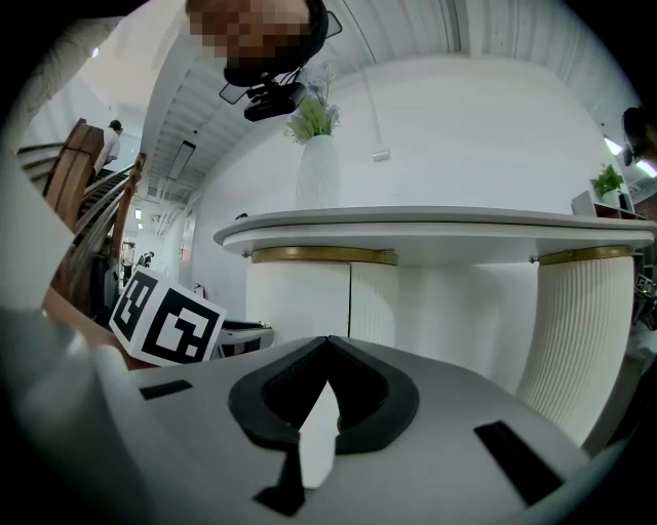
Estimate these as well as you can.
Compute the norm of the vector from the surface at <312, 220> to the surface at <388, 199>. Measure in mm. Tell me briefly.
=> About 653 millimeters.
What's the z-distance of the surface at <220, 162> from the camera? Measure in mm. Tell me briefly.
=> Estimated at 1996 millimeters.
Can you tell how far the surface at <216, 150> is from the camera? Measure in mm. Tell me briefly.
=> About 1852 millimeters.
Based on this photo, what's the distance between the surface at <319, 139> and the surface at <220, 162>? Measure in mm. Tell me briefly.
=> Estimated: 2882 millimeters.
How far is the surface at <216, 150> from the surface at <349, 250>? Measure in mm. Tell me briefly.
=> Somewhere around 3036 millimeters.
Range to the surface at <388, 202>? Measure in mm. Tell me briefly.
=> Depth: 692 millimeters.
